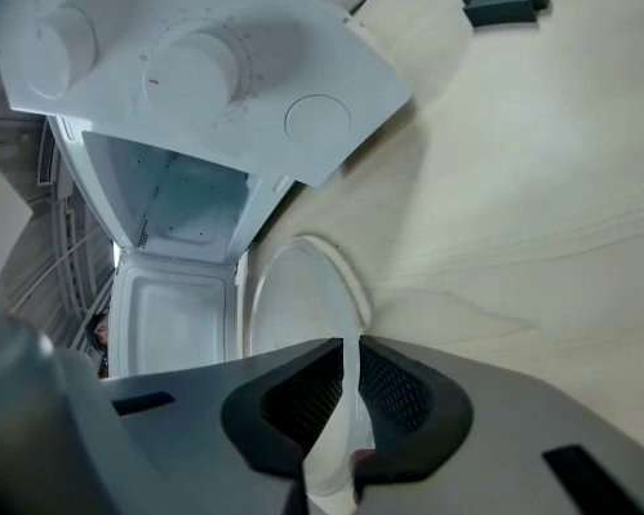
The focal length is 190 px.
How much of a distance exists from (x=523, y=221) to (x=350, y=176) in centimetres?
11.9

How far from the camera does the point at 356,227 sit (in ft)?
0.426

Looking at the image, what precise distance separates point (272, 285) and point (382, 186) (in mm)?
186

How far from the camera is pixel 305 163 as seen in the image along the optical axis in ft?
0.401

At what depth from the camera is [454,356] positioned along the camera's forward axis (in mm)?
67

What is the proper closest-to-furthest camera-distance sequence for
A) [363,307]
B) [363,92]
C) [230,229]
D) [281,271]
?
[363,92] → [363,307] → [281,271] → [230,229]

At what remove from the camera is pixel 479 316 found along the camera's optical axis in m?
0.062

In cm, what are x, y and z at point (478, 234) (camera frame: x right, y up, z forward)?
(6.4, 0.9, 6.5)

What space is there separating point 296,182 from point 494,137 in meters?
0.213

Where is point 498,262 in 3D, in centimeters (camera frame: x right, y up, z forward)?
(6.8, -0.3, 5.7)

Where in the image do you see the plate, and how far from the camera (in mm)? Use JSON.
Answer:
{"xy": [289, 302], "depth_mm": 202}

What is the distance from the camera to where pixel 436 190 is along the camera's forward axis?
82mm

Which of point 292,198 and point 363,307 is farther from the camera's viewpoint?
point 292,198

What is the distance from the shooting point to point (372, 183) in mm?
121

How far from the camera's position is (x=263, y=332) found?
246 millimetres

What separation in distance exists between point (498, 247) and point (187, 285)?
453mm

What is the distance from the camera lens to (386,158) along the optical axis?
0.367ft

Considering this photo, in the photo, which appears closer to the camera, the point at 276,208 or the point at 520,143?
the point at 520,143
